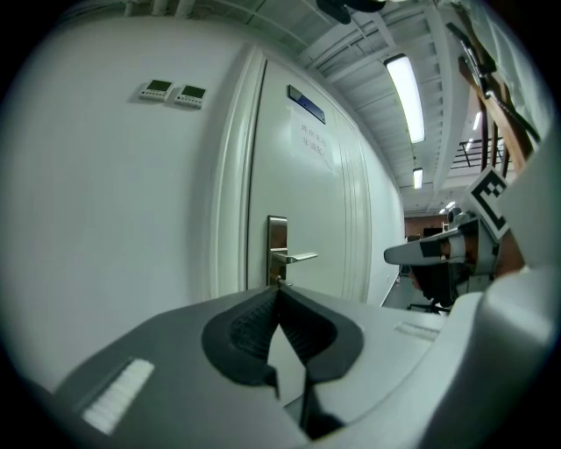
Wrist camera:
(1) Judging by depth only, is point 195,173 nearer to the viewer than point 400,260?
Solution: No.
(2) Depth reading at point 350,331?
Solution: It's 0.046 meters away.
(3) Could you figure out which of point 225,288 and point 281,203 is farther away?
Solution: Farther: point 281,203
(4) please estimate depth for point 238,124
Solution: The depth is 0.325 meters.
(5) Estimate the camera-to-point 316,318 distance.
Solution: Depth: 0.065 meters.
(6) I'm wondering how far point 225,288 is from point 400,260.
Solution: About 0.343 meters.
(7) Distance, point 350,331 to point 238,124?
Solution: The distance is about 0.468 meters.
